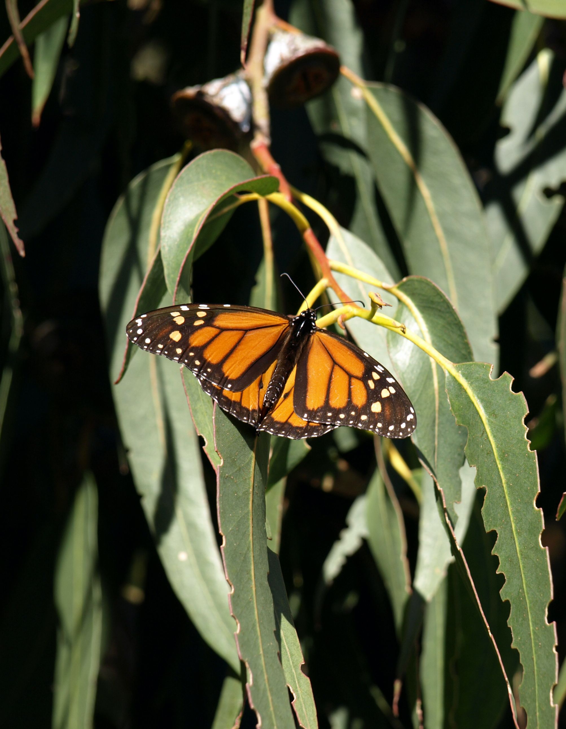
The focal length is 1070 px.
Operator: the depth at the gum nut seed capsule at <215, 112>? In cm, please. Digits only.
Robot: 31.7
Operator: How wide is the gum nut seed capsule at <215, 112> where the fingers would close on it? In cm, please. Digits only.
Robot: 2.2
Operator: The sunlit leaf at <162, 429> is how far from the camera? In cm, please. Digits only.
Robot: 32.5
